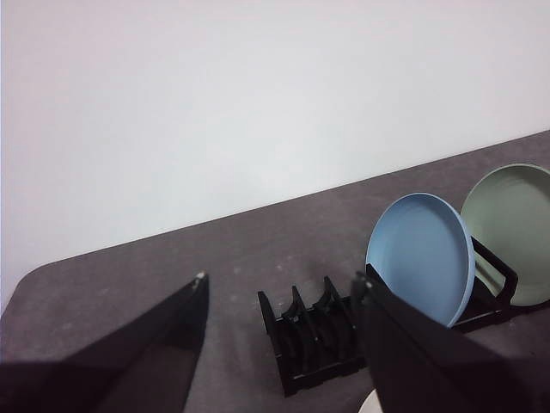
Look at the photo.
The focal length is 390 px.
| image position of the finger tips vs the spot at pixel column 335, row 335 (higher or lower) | higher |
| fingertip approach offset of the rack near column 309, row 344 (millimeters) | 329 |
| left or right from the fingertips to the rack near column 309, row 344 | right |
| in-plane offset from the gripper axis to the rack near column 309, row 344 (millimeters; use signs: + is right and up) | 39, -299 |
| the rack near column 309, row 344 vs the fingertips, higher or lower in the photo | lower |
